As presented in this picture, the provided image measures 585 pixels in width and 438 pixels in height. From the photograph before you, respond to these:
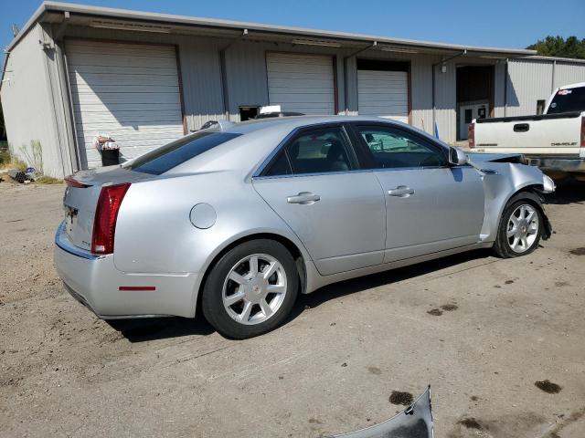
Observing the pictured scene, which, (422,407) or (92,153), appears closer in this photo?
(422,407)

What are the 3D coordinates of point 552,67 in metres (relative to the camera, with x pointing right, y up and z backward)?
(14.11, 8.26, -26.95)

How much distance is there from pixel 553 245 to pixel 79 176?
16.7ft

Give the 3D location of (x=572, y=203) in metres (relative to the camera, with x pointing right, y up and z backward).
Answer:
(4.70, 0.25, -8.33)

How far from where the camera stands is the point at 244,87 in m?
17.1

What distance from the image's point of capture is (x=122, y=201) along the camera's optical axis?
3.16m

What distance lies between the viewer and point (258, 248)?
11.4 feet

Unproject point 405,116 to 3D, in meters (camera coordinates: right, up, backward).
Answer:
(4.84, 4.41, -21.30)

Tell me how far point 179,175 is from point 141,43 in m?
13.3

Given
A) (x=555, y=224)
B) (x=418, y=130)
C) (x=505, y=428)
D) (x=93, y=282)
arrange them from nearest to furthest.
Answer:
(x=505, y=428), (x=93, y=282), (x=418, y=130), (x=555, y=224)

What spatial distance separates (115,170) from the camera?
4.06m

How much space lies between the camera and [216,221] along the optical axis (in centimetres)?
333

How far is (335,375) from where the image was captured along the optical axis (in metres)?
3.04

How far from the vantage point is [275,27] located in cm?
1606

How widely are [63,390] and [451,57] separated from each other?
71.6 feet

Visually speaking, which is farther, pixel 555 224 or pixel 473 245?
pixel 555 224

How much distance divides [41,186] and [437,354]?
14.1 m

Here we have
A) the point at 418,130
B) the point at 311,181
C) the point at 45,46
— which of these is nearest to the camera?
the point at 311,181

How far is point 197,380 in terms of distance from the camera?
3053 mm

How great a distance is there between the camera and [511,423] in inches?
99.3

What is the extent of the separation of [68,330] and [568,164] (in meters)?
7.17

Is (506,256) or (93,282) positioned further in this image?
(506,256)

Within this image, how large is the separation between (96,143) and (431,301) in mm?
13070
